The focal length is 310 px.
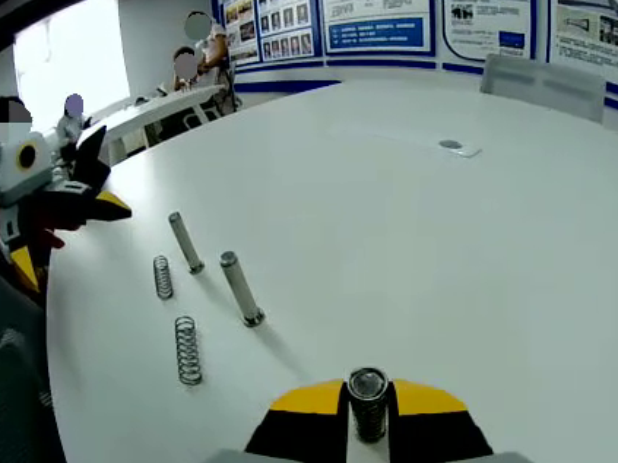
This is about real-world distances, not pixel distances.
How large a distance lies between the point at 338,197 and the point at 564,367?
10.80 inches

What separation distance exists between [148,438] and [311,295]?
0.522 feet

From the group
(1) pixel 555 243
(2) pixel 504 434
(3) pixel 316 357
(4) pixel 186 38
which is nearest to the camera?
(2) pixel 504 434

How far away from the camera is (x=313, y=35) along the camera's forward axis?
261.3 cm

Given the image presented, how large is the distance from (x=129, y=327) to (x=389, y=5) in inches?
101.80

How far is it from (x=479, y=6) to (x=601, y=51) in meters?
0.851

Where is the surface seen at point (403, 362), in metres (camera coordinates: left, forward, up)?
(-0.054, 0.165, -0.079)

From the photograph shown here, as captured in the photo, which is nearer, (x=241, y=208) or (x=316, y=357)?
(x=316, y=357)

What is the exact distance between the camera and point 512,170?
345mm

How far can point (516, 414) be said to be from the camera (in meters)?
0.117

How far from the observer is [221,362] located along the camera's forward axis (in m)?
0.187

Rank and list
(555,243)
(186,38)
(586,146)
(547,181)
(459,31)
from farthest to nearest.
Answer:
1. (186,38)
2. (459,31)
3. (586,146)
4. (547,181)
5. (555,243)

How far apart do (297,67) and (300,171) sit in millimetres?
3081

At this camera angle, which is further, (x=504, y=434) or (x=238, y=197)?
(x=238, y=197)

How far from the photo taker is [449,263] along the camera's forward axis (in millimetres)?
226

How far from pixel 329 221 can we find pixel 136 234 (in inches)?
9.94

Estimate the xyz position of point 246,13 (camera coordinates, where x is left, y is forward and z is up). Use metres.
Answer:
(0.950, 3.187, 2.748)

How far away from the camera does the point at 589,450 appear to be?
0.259ft

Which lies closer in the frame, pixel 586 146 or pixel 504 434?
pixel 504 434

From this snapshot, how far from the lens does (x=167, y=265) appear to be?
0.286 m

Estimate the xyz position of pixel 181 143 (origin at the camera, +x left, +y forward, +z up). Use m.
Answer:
(0.318, 0.691, 0.210)

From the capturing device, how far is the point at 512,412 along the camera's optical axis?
0.119m

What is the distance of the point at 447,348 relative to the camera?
165 mm
